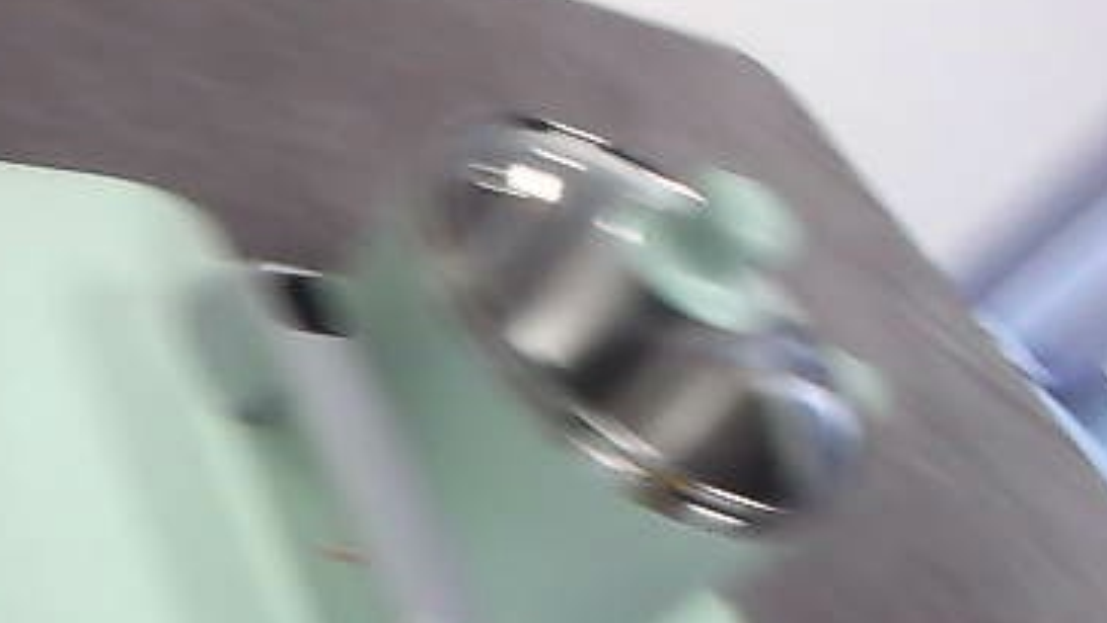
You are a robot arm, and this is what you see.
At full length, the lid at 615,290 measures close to 0.148 metres.
